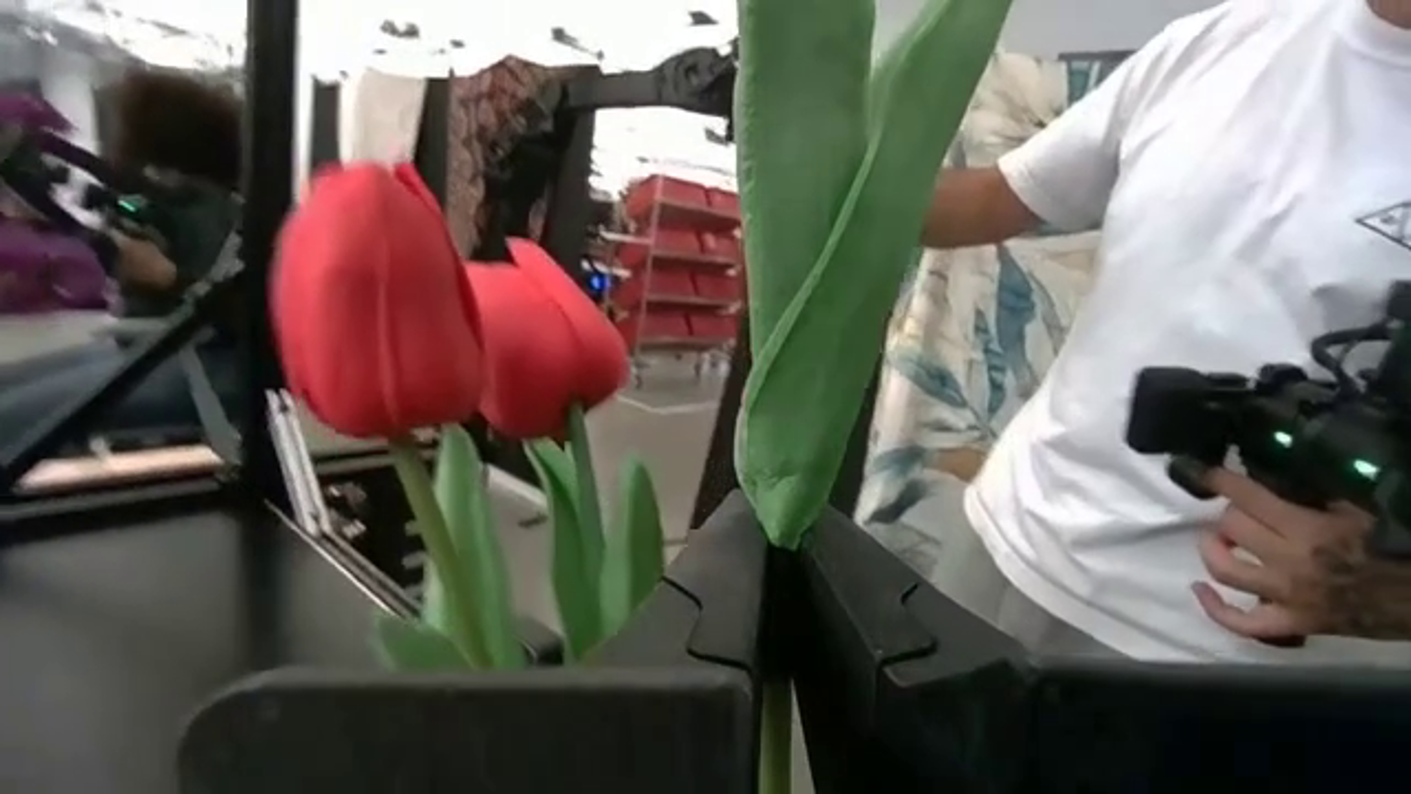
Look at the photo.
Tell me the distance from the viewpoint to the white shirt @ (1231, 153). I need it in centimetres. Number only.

60.3

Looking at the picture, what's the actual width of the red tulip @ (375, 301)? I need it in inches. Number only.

1.2

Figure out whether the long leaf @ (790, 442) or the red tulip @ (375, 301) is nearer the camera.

long leaf

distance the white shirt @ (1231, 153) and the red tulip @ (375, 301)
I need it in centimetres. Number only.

72.7

